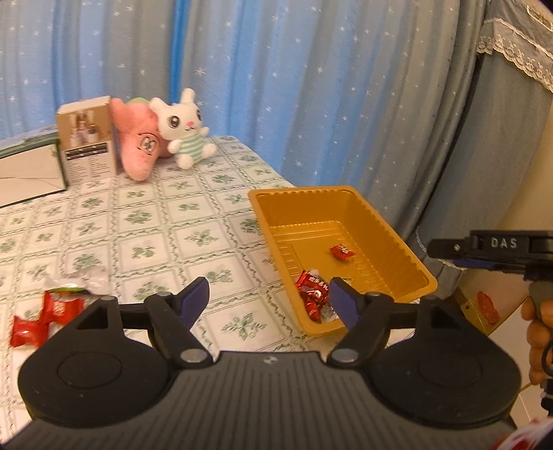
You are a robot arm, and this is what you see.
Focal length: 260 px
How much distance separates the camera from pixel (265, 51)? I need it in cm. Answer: The depth is 72 centimeters.
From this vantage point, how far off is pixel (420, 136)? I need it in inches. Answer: Pixel (420, 136) sits about 37 inches away.
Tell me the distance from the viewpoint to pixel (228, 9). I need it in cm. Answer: Estimated at 56 centimeters.
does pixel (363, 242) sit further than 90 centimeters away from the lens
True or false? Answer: False.
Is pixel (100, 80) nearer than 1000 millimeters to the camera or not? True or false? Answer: True.
